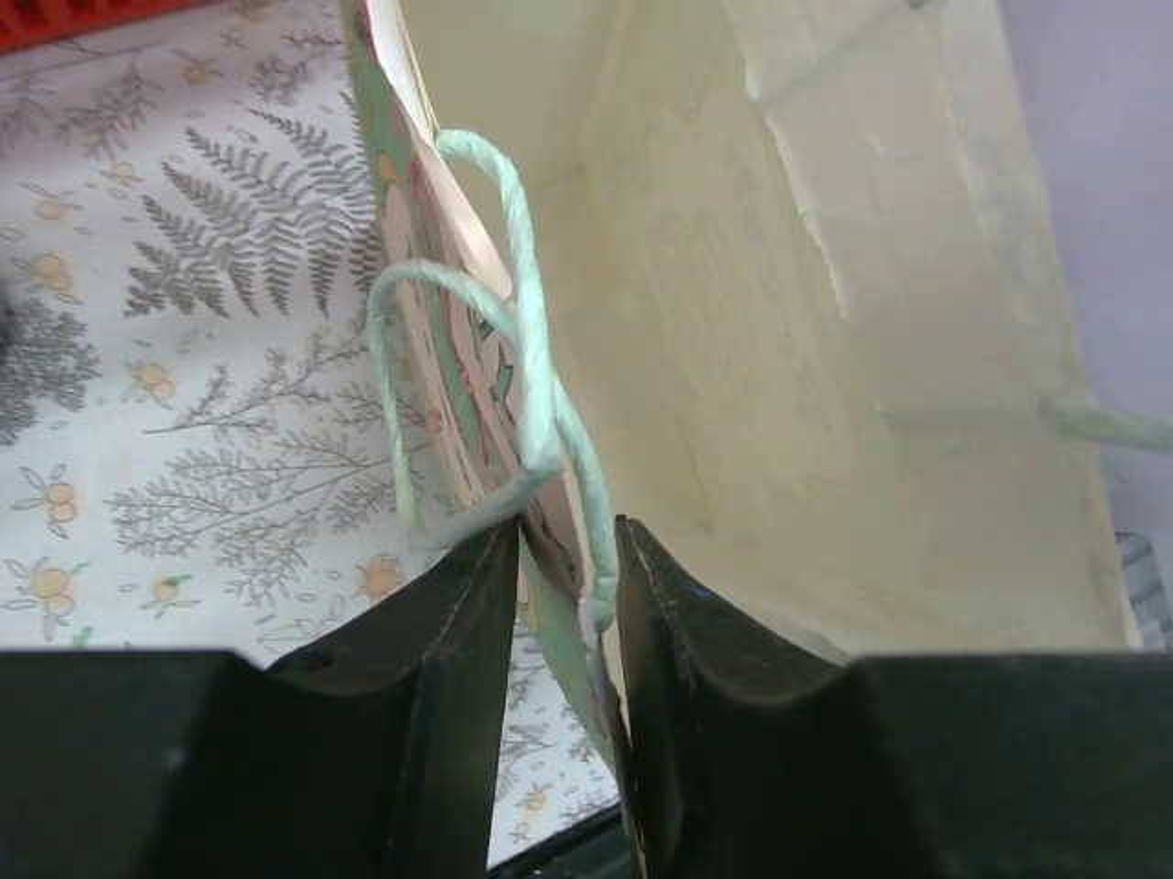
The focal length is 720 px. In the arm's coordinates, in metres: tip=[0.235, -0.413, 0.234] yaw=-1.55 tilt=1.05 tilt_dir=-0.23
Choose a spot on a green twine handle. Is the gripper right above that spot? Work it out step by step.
Green twine handle: pixel (552, 425)
Where the gripper would land: (397, 531)
Error right in the image ~ -0.017 m, ignoring height (the point only appears right of the landing spot because of the viewpoint)
Error up in the image ~ 0.017 m
Image right, in the arm's axes = (cos(yaw), sin(yaw)) = (cos(-1.55), sin(-1.55)) = (0.021, -1.000)
Image up, in the arm's axes = (-sin(yaw), cos(yaw)) = (1.000, 0.021)
Move = error right * image right + error up * image up = -0.017 * (0.021, -1.000) + 0.017 * (1.000, 0.021) = (0.017, 0.017) m
Target = tip + move = (0.235, -0.413) + (0.017, 0.017) = (0.252, -0.396) m
Distance to move = sqrt(0.017**2 + 0.017**2) = 0.024 m
Lined up (within 0.02 m)? 0.024 >= 0.02, so no
